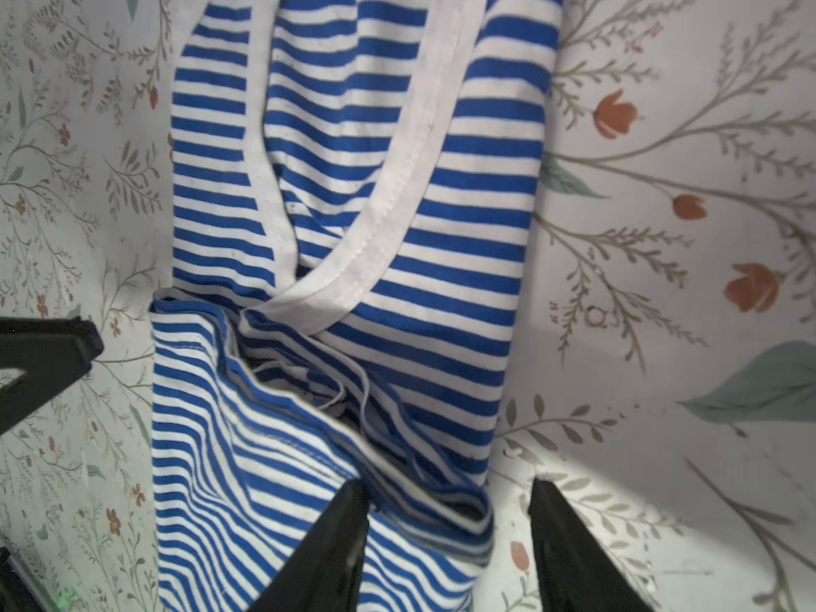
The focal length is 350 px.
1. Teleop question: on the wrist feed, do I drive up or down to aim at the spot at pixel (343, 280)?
up
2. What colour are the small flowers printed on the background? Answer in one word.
Orange
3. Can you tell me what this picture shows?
A blue and white striped piece of fabric, possibly a garment, lies partly folded on a floral-patterned surface, with dark gripper parts visible at the edges of the view.
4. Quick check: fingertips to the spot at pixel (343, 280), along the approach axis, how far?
about 2.1 inches
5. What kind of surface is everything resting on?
A pale surface with a floral and leaf print
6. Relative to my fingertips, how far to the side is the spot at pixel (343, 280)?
1.4 inches left
